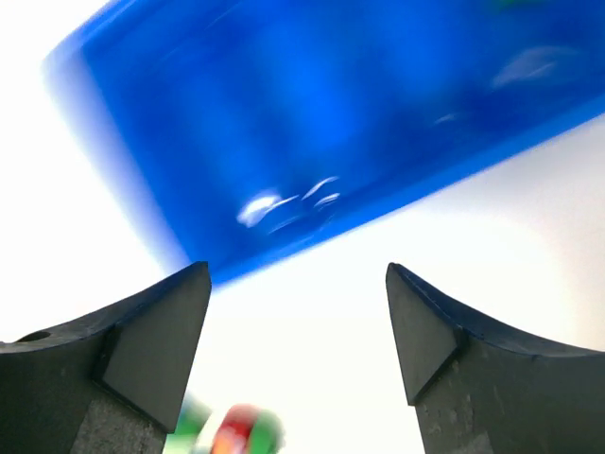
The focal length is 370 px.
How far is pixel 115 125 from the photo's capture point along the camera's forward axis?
0.344 m

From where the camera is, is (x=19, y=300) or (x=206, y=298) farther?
(x=19, y=300)

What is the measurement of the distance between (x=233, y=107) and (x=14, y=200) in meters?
0.281

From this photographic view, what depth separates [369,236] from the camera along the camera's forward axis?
0.332 metres

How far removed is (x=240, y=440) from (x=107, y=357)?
1.138 ft

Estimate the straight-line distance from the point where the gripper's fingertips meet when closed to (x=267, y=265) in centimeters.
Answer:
11.7

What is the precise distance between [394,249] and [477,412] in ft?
0.871

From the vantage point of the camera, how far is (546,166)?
29.1cm

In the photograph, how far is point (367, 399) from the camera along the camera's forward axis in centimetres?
36.7

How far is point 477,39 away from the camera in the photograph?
0.270 metres

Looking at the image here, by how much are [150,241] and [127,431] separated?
316 millimetres

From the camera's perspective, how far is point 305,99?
299 millimetres

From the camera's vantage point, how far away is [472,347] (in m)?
0.072

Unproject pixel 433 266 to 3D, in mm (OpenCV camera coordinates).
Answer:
(108, 37, 326)

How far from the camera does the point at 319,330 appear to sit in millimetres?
361

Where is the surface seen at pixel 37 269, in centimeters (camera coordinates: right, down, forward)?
(-30.9, 5.1, 41.4)

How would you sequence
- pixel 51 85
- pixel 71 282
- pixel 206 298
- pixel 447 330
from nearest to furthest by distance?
1. pixel 447 330
2. pixel 206 298
3. pixel 51 85
4. pixel 71 282

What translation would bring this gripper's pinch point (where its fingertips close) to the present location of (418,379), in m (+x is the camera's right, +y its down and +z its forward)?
(0.036, 0.025, -0.045)

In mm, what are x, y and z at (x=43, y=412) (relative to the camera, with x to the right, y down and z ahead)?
(-45, 31, 61)

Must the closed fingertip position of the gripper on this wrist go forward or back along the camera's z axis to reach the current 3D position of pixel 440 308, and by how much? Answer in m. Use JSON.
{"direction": "back", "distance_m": 0.054}

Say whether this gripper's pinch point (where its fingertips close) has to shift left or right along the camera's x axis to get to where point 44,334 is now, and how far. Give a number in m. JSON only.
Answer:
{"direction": "left", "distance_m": 0.051}

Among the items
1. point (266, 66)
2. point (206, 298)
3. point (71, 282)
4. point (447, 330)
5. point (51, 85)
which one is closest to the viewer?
point (447, 330)

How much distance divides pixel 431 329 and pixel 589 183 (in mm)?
276

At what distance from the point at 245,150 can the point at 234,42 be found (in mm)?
87

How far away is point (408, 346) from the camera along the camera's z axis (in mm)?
115

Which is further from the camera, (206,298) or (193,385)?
(193,385)

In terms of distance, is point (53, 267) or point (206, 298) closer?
point (206, 298)
